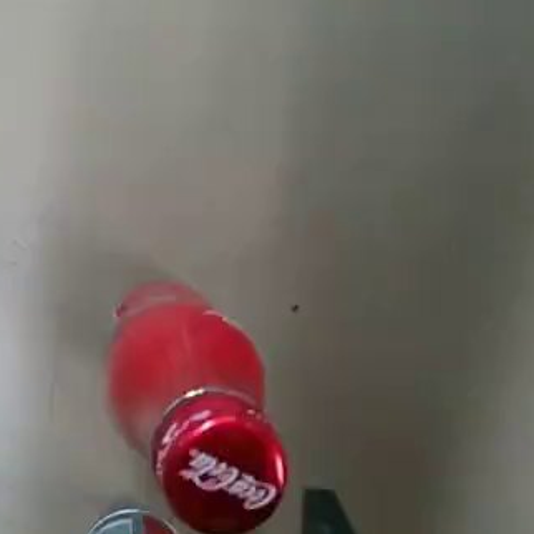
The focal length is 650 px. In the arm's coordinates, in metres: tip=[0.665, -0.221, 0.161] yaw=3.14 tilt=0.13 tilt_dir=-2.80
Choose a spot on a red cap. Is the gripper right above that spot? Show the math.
Red cap: at (218, 451)
Where the gripper would land: (126, 376)
Offset right in the image ≈ 0.015 m
Offset up in the image ≈ 0.019 m, ignoring height (the point only appears below the landing spot because of the viewpoint)
Image right, in the arm's axes = (cos(yaw), sin(yaw)) = (cos(3.14), sin(3.14)) = (-1.000, 0.002)
Image up, in the arm's axes = (-sin(yaw), cos(yaw)) = (-0.002, -1.000)
Move = offset right × image right + offset up × image up = 0.015 × (-1.000, 0.002) + 0.019 × (-0.002, -1.000) = (-0.015, -0.019) m
New position = tip + move = (0.665, -0.221) + (-0.015, -0.019) = (0.650, -0.240) m
Distance to move = √((-0.015)² + (-0.019)²) = 0.024 m
Lined up (within 0.02 m)? 0.024 ≥ 0.02, so no
